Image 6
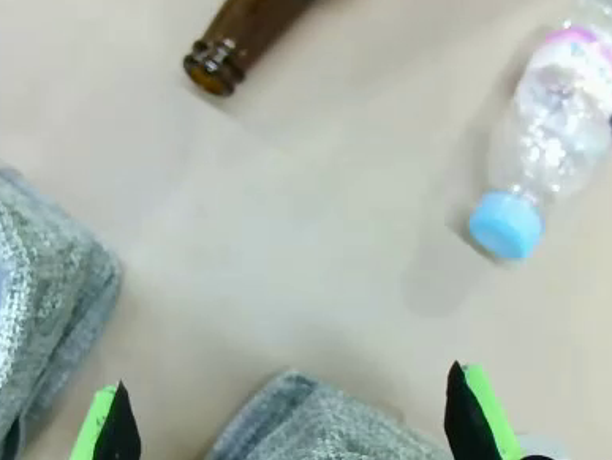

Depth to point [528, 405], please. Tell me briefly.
Estimated at 10.4 in.
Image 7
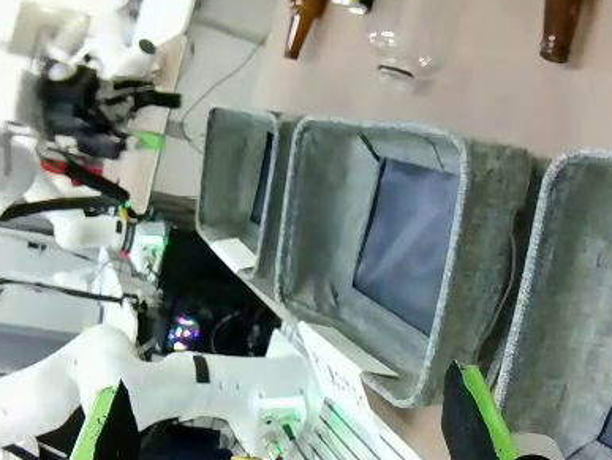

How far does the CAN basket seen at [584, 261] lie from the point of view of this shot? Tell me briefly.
Roughly 14.0 in.
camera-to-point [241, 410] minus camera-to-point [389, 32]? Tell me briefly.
by 9.9 in
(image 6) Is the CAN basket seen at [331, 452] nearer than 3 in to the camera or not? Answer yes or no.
no
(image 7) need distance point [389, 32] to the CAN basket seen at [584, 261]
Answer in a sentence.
That's roughly 17.8 in.
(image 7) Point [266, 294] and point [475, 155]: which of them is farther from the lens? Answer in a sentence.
That would be point [266, 294].
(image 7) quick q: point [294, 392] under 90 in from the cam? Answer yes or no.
yes
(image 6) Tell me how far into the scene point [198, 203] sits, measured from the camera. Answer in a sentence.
I'd say 9.8 in.
